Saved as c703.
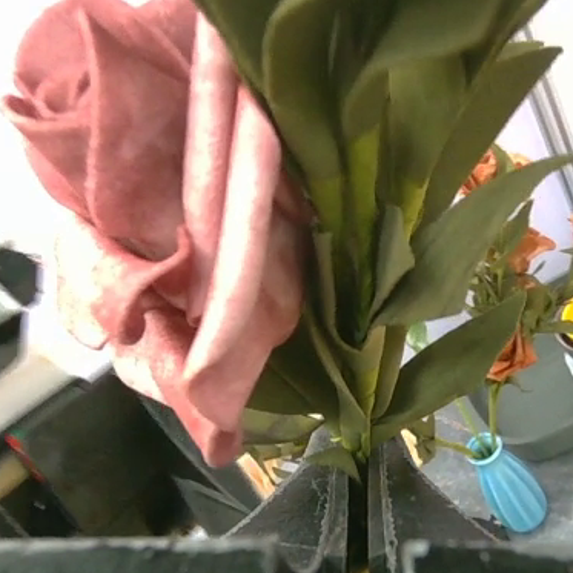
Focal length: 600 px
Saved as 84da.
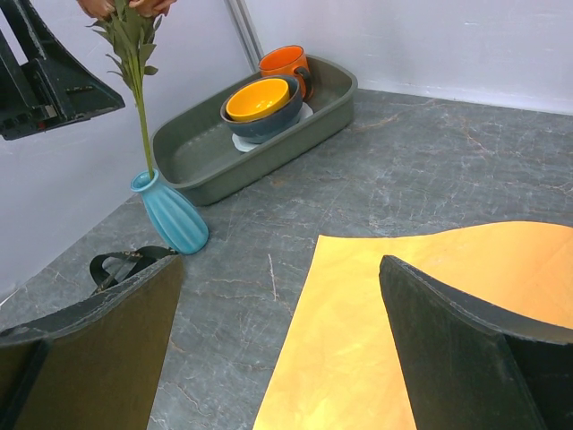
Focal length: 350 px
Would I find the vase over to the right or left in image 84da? Left.
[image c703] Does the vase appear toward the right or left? Right.
